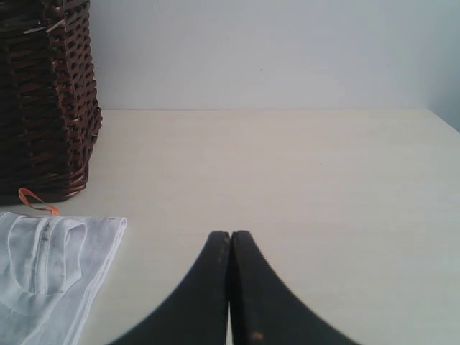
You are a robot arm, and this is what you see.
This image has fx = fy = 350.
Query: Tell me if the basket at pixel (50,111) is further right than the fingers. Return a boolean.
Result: false
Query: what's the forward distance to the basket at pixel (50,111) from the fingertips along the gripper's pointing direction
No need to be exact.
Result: 28 cm more.
